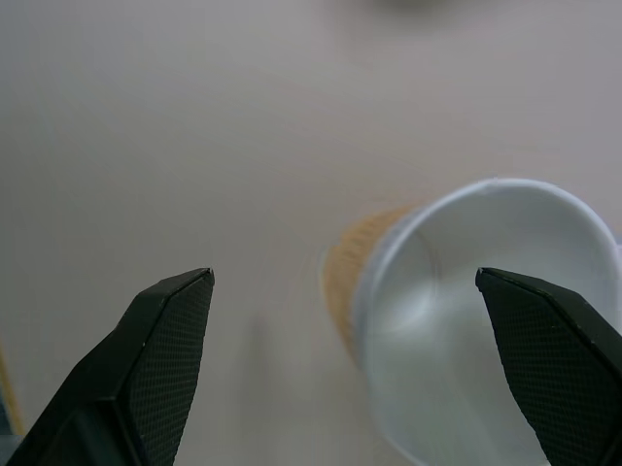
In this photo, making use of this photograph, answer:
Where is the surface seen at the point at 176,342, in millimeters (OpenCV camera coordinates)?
(-26, 22, 76)

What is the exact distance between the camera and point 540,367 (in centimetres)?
7.6

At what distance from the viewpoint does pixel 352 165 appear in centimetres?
17.5

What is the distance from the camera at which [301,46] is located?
0.166 metres

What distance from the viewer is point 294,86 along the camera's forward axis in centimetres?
16.7

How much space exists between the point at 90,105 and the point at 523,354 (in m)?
0.172

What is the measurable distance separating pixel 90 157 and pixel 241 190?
62mm

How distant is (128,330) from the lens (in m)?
0.067

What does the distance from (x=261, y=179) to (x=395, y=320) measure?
3.37 inches

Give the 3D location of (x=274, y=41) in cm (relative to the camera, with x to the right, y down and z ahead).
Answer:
(-1.3, -8.3, 16.4)

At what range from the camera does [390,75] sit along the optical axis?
17.5 centimetres

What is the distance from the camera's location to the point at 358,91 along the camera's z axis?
172 millimetres

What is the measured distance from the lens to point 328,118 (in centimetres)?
17.1

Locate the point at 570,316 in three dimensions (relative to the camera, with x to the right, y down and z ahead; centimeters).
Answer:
(4.9, 1.5, 7.1)

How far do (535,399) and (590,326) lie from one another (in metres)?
0.020

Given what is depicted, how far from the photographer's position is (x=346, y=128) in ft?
0.568

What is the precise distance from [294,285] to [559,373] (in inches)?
4.45

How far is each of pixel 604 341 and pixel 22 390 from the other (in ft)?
0.646
